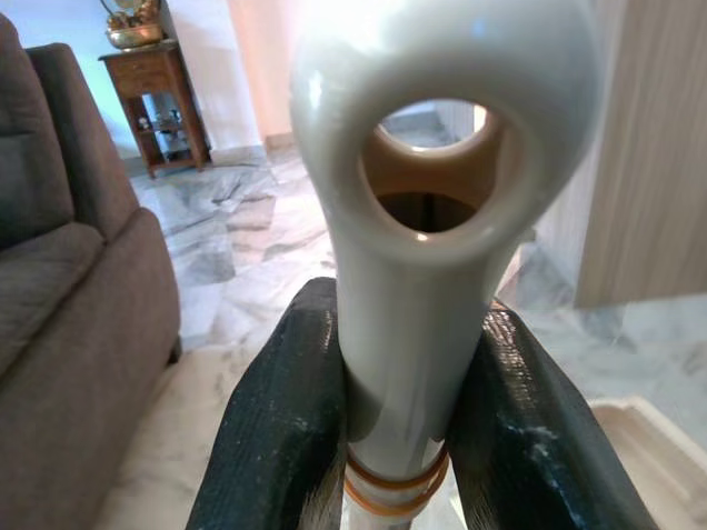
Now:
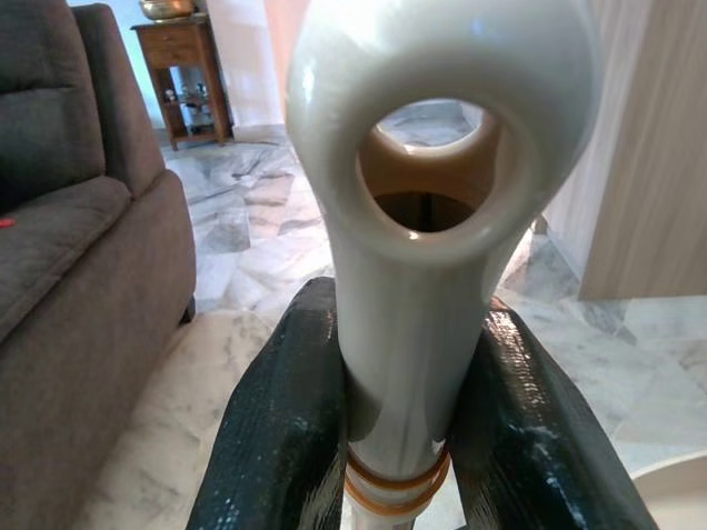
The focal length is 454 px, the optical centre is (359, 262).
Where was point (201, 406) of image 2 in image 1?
[194, 453]
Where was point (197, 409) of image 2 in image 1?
[189, 457]
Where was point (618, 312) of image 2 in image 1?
[616, 318]
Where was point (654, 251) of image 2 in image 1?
[646, 254]
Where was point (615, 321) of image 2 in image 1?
[613, 328]
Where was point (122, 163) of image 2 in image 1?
[92, 207]
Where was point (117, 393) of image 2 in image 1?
[101, 454]
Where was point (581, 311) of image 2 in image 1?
[578, 320]
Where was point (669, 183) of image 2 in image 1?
[656, 186]
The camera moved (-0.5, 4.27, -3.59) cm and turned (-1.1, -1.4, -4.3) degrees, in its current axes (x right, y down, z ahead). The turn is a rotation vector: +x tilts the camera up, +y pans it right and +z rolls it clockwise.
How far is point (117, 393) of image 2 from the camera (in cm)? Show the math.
Same point in image 1: (101, 454)
Lens distortion: small
Without the rotation = (101, 454) rotated by (1.1, 1.4, 4.3) degrees = (104, 422)
Parallax in y = 422 - 393 = 29 px
Pixels from centre = 422 - 262 = 160 px
Depth = (focal length × move down - pixels from centre × move ahead) / parallax = (454 × 4.27 - 160 × (-3.59)) / 29 = (1938.58 - (-574.4)) / 29 = 2512.98 / 29 = 86.7 cm
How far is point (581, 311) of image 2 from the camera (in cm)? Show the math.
Same point in image 1: (578, 320)
Lens distortion: small
Without the rotation = (578, 320) rotated by (1.1, 1.4, 4.3) degrees = (587, 329)
Parallax in y = 329 - 311 = 18 px
Pixels from centre = 329 - 262 = 67 px
Depth = (focal length × move down - pixels from centre × move ahead) / parallax = (454 × 4.27 - 67 × (-3.59)) / 18 = (1938.58 - (-240.53)) / 18 = 2179.11 / 18 = 121.1 cm
